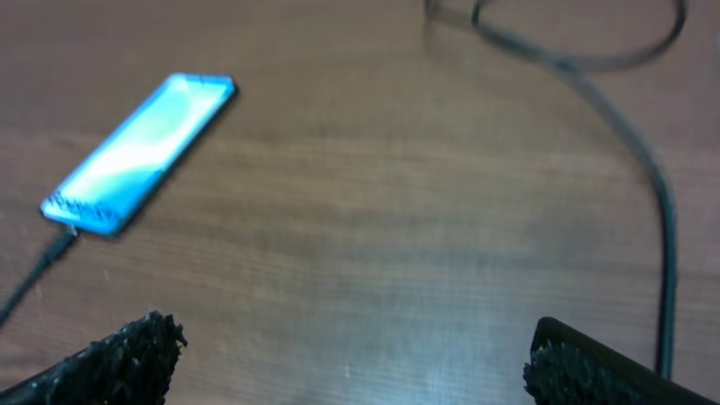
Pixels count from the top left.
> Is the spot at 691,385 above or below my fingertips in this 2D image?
below
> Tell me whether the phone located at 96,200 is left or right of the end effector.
left
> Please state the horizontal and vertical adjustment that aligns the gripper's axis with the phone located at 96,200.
178 millimetres to the left and 31 millimetres down
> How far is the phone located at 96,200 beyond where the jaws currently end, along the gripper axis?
150 millimetres
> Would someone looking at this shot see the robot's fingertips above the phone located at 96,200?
no
